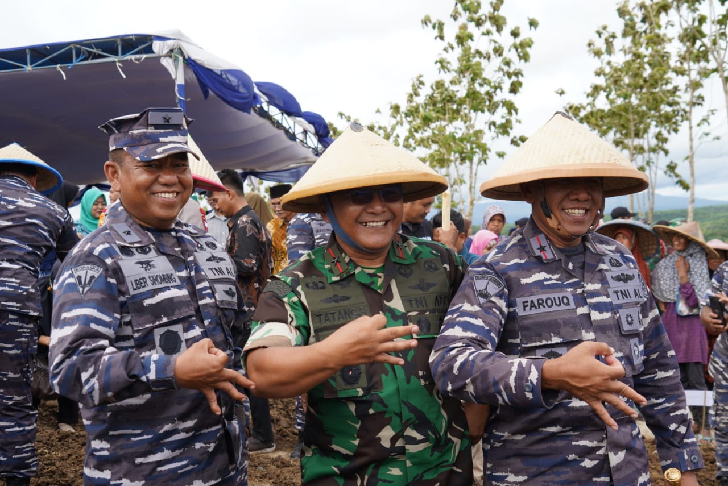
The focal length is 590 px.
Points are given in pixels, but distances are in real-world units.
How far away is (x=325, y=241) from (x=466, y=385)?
3.15 m

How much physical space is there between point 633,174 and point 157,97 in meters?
10.4

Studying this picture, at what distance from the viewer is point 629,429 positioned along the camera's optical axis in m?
1.93

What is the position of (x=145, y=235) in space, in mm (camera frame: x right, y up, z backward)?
(-794, 29, -2152)

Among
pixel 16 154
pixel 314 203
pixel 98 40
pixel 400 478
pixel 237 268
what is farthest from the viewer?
pixel 98 40

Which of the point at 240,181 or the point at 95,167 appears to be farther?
the point at 95,167

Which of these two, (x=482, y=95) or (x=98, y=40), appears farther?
(x=482, y=95)

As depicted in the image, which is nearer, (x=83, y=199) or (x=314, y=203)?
(x=314, y=203)

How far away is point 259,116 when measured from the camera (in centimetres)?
1264

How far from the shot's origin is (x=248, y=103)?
30.5ft

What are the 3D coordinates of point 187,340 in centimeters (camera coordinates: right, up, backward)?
(-63, -35, -212)

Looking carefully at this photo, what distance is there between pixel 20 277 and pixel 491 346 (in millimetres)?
3180

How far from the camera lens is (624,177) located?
7.13 feet

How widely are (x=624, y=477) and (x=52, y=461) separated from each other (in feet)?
14.4

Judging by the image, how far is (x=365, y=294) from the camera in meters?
1.95

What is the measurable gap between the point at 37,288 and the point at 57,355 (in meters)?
2.37

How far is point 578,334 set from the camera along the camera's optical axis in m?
1.95

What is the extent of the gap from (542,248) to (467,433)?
683mm

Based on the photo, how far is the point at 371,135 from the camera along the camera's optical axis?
2070 millimetres

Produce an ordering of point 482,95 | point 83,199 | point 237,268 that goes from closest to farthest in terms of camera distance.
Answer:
point 237,268 < point 83,199 < point 482,95

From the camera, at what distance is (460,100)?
14406 mm

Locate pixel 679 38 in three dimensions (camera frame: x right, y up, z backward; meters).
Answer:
(7.65, 4.96, -14.36)

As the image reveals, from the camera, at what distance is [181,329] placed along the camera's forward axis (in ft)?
6.93
